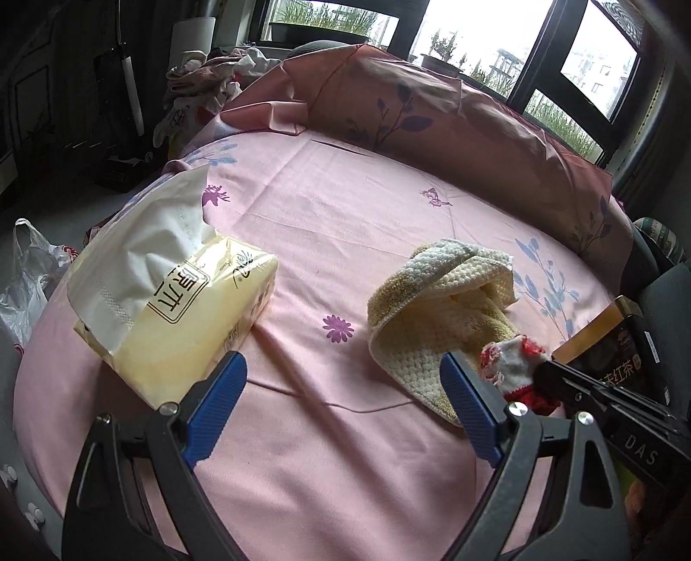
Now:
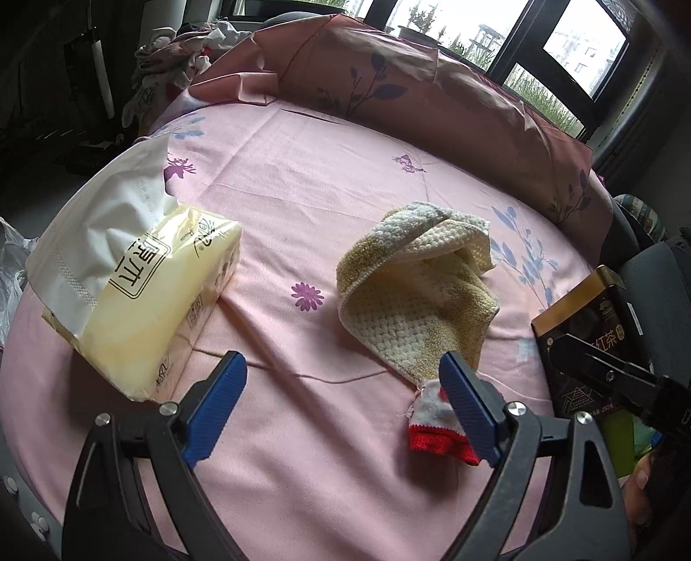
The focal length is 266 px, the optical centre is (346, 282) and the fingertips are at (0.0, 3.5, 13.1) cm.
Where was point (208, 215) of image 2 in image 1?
[245, 246]
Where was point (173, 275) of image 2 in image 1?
[212, 304]
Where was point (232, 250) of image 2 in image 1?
[268, 282]
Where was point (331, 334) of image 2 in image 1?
[360, 365]
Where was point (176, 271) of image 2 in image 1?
[215, 300]
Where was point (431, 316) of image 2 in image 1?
[456, 349]
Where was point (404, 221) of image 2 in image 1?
[433, 258]
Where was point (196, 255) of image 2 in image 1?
[235, 286]
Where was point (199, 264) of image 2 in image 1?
[238, 294]
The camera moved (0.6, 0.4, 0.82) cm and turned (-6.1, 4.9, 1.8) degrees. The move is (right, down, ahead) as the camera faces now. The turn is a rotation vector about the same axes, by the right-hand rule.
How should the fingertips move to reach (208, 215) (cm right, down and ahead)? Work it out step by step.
Same point in image 1: (245, 246)
Lens distortion: too large to triangulate
Depth by eye: about 14.6 cm
Right of the camera: about -8.6 cm
Down from the camera: about -4.2 cm
Offset = (right, down, depth) - fingertips = (-8.6, -4.2, 14.6) - (0.0, 3.5, 13.1) = (-8.6, -7.7, 1.5) cm
Between the fingers? no
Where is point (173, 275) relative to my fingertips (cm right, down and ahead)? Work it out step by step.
Same point in image 1: (212, 304)
Lens distortion: too large to triangulate
Depth by eye: about 11.4 cm
Right of the camera: about -8.7 cm
Down from the camera: about -0.3 cm
Offset = (right, down, depth) - fingertips = (-8.7, -0.3, 11.4) - (0.0, 3.5, 13.1) = (-8.7, -3.8, -1.7) cm
Between the fingers? no
